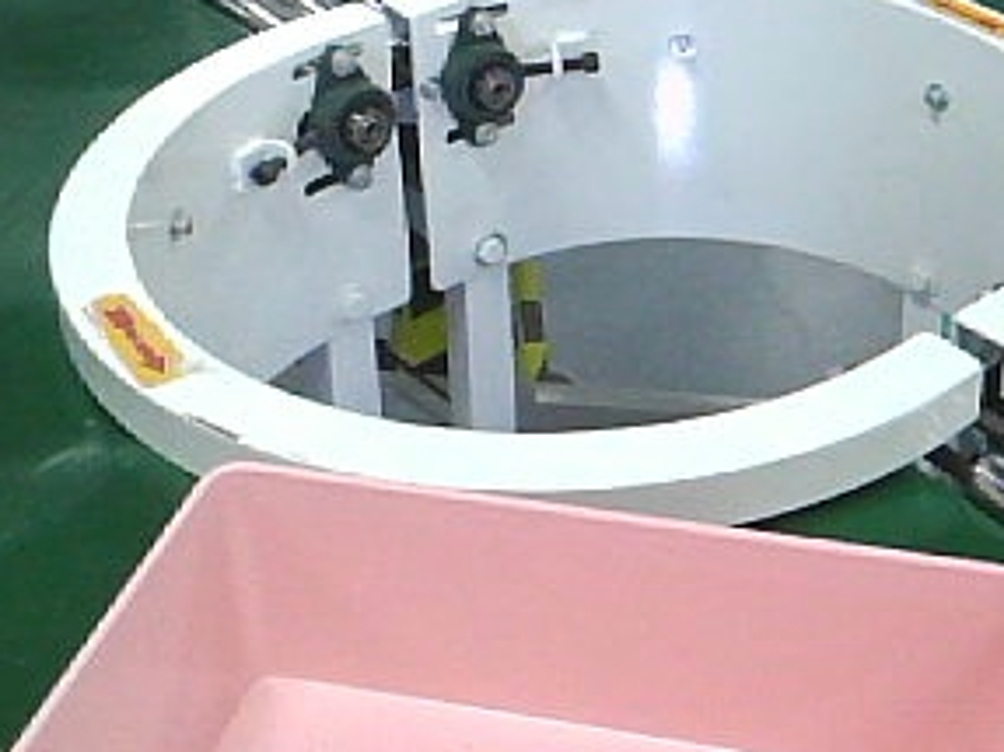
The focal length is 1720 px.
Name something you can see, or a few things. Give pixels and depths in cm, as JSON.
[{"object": "pink plastic bin", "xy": [299, 690], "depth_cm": 69.0}, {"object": "white inner conveyor ring", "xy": [680, 225], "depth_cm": 135.6}]
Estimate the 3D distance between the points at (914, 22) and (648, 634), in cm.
64.5
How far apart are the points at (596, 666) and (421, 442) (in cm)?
15.2
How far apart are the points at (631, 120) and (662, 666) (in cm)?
69.4
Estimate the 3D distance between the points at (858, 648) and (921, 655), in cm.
2.3
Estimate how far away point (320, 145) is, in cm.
115.7
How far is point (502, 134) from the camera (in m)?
1.283
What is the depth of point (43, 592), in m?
0.749
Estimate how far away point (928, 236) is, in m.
1.256
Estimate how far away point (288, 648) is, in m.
0.690
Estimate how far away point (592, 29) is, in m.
1.270
